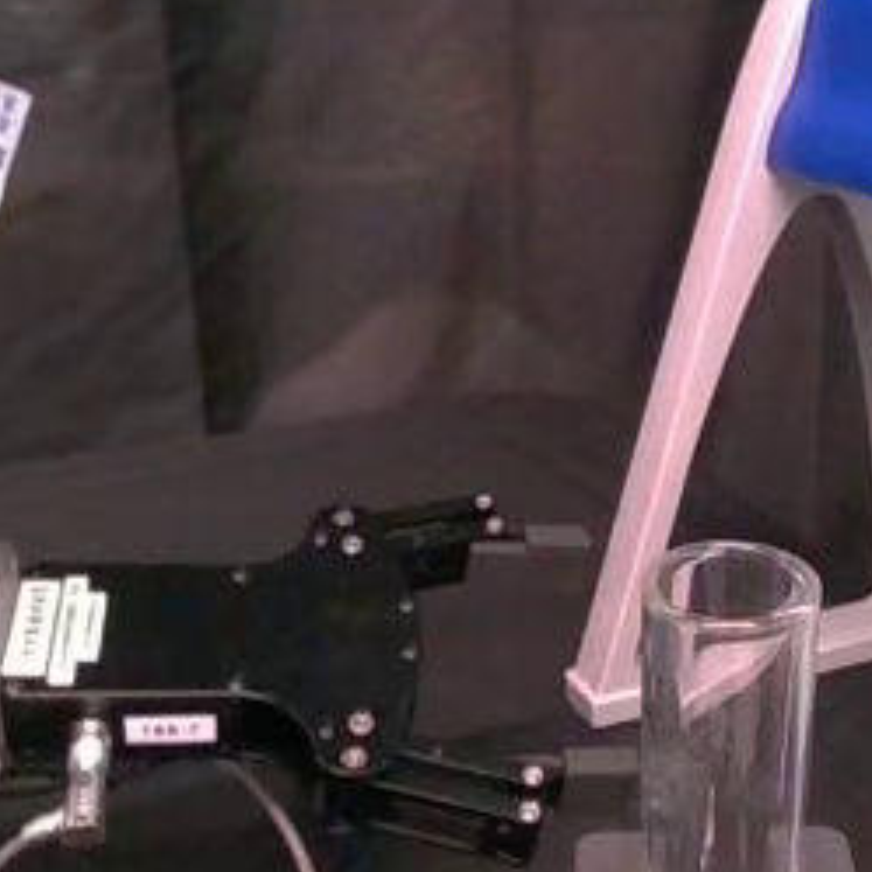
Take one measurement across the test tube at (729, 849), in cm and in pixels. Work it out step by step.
True size ≈ 1.5 cm
Endpoints: (649, 849), (796, 849)
Size in pixels = 796 − 649 = 147 px
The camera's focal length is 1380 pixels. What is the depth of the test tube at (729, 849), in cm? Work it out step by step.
Depth = focal length × true size ÷ size in pixels = 1380 × 1.5 ÷ 147 = 14.1 cm
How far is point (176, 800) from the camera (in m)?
0.457
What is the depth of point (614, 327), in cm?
85.6
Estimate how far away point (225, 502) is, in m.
0.684
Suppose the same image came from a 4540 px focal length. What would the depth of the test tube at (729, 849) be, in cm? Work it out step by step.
Depth = focal length × true size ÷ size in pixels = 4540 × 1.5 ÷ 147 = 46.3 cm
